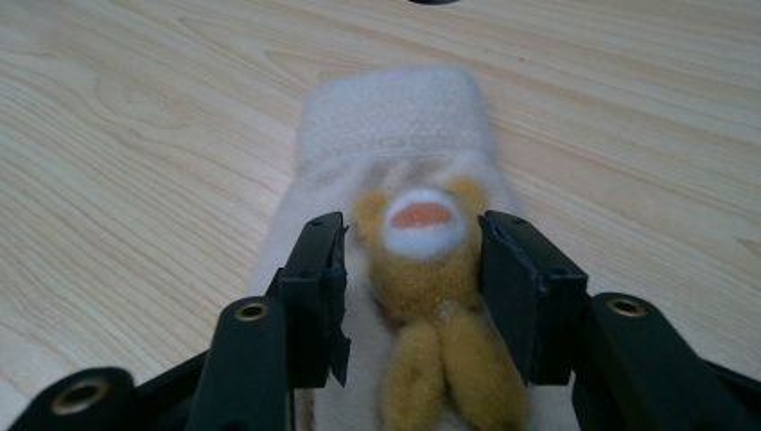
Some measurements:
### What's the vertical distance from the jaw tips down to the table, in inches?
0.9

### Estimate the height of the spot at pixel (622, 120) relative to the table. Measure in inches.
0.0

